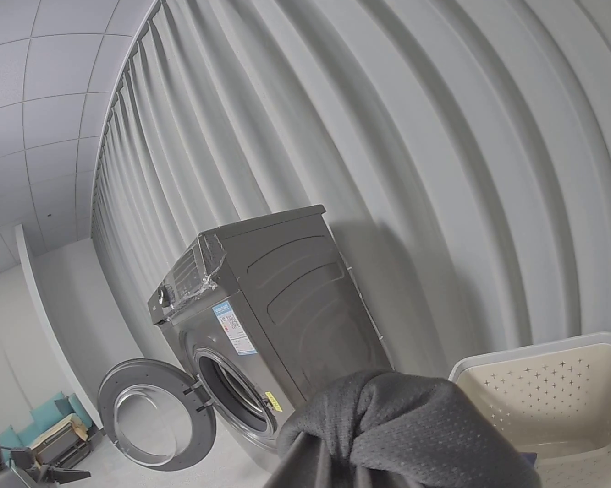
Depth comparison of point 252,91 and point 542,184: the farther is point 252,91.
Point 385,107 lies at roughly 73.6 cm from the camera.
Between point 366,184 and point 410,101, the one lying at greater depth is point 366,184.
Checking point 139,288 against point 497,328, the farther from the camera turns out to be point 139,288.
